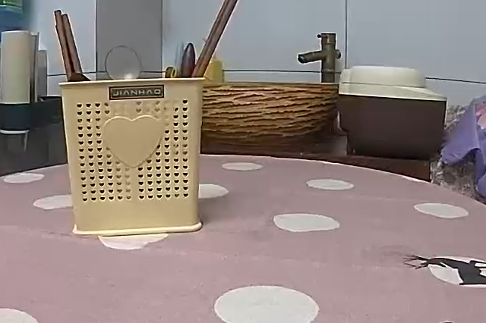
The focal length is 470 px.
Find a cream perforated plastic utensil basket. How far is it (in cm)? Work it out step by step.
Pixel: (130, 132)
Edges: (67, 158), (198, 154)
Apparent size = √((198 − 67)² + (158 − 154)²) = 131 px
Physical size ≈ 12.9 cm
Distance from the camera = focal length × physical size ÷ apparent size = 470 × 12.9 ÷ 131 = 46.3 cm
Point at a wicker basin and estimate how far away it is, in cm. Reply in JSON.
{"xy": [236, 111], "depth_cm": 102.2}
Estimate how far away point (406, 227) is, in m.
0.488
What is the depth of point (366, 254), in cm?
41.2
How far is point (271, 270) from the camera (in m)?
0.381
